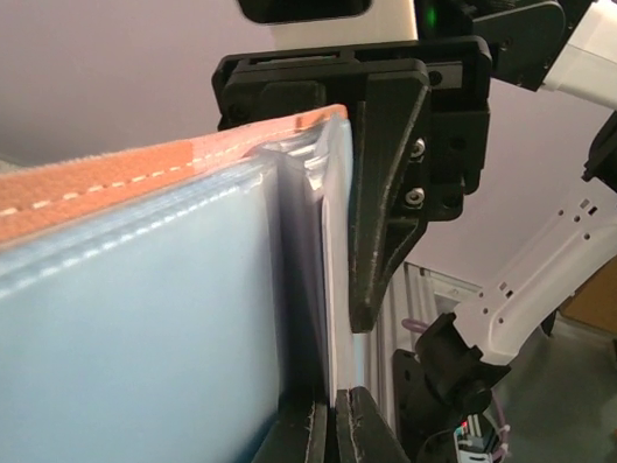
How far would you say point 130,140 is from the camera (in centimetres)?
77.2

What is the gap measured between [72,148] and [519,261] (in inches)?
26.22

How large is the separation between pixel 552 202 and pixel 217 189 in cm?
80.1

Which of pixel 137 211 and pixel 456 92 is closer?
pixel 137 211

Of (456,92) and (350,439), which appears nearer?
(350,439)

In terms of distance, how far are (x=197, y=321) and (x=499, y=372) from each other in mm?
485

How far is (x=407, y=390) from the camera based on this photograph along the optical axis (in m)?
0.604

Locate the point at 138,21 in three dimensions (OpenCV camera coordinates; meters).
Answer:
(-0.227, -0.280, 0.677)

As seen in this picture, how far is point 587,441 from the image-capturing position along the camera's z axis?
65.4cm

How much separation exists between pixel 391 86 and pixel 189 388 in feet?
0.384

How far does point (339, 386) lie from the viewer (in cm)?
9.6

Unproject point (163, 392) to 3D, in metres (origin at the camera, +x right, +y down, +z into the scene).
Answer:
(-0.019, 0.021, 0.067)

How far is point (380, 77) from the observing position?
6.29 inches

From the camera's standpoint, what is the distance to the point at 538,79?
268mm

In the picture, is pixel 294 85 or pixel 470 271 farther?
pixel 470 271

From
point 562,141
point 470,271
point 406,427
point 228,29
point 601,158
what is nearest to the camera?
point 601,158

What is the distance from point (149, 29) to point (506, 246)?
634 mm

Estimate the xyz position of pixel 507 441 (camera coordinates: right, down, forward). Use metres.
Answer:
(0.247, 0.260, 0.614)

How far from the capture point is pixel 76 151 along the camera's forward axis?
0.790m

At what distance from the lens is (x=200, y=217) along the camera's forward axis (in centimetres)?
7.2

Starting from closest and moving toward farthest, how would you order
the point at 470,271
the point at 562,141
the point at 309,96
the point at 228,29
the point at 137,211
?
the point at 137,211, the point at 309,96, the point at 228,29, the point at 562,141, the point at 470,271

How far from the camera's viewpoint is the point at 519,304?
1.517 feet

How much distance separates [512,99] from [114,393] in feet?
2.399
